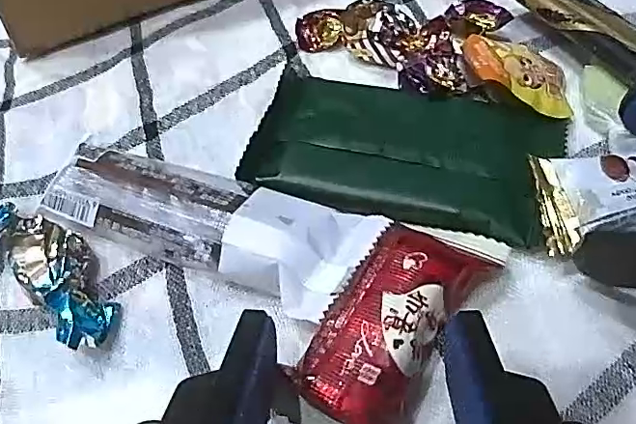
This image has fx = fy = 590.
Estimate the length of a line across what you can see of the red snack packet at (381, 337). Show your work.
Physical span ≈ 2.4 cm
Edge pixels: (328, 308), (426, 363)
Span in the image = √((426 - 328)² + (363 - 308)²) = 112 px
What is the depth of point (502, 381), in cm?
9.3
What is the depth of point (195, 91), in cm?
20.3
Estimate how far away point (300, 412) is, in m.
0.118
